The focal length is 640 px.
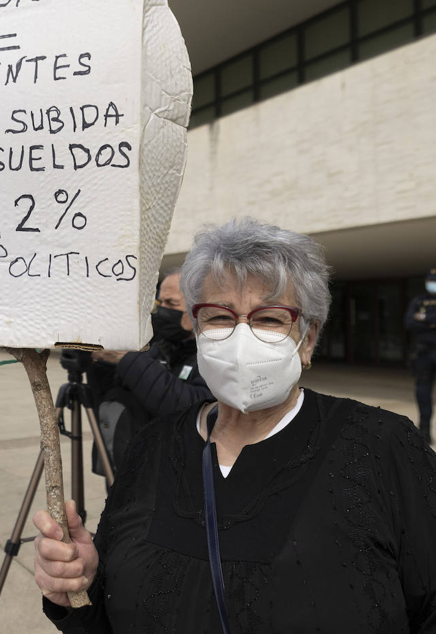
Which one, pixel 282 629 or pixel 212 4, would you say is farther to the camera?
pixel 212 4

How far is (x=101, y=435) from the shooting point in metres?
2.83

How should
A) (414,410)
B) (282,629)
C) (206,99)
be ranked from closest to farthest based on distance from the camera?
(282,629)
(414,410)
(206,99)

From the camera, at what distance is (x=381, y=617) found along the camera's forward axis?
1200mm

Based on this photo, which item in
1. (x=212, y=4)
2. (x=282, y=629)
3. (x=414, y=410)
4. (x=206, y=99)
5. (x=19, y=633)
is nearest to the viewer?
(x=282, y=629)

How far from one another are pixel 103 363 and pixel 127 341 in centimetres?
180

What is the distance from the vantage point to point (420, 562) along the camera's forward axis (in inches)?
48.6

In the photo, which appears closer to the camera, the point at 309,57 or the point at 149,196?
the point at 149,196

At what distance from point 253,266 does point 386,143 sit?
920 centimetres

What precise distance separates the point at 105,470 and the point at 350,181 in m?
8.56

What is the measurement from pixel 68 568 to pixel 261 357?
1.90ft

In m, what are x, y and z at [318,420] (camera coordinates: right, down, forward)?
(0.22, 0.23, 1.44)

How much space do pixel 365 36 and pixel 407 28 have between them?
1.02 m

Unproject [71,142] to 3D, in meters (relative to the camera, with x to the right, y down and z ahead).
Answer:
(-0.28, -0.34, 1.22)

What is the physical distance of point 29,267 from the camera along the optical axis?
1.24 metres

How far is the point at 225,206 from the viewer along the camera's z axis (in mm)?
12876

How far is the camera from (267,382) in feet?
4.66

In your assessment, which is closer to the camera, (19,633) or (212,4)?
(19,633)

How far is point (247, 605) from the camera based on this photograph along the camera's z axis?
121 cm

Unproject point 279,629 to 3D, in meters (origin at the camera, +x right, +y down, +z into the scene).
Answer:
(0.11, 0.56, 1.18)

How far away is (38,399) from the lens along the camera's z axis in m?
1.26

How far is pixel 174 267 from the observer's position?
320 cm

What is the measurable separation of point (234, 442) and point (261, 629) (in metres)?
0.40
